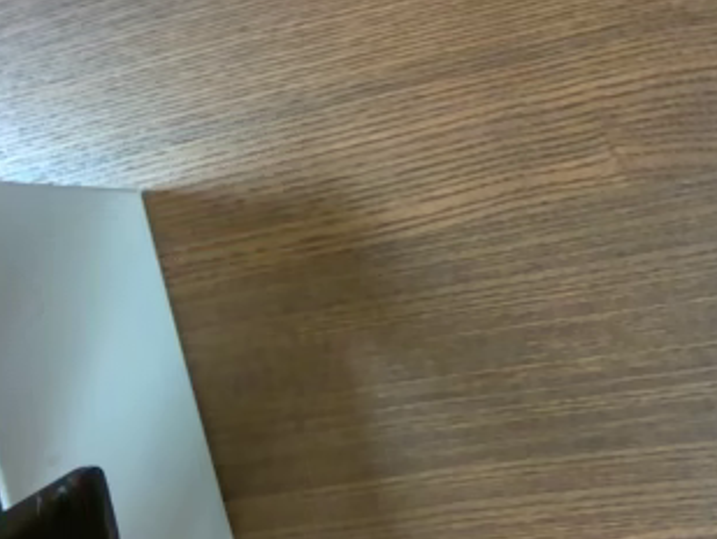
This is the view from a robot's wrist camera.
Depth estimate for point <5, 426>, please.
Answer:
about 19.6 centimeters
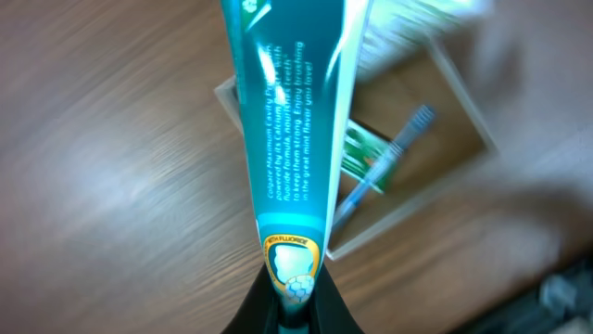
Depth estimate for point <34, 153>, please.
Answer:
about 37.1 centimeters
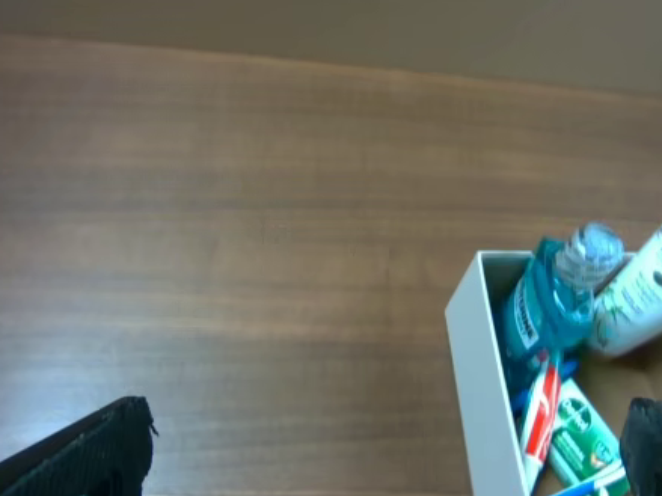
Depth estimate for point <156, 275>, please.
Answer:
about 45.2 centimeters
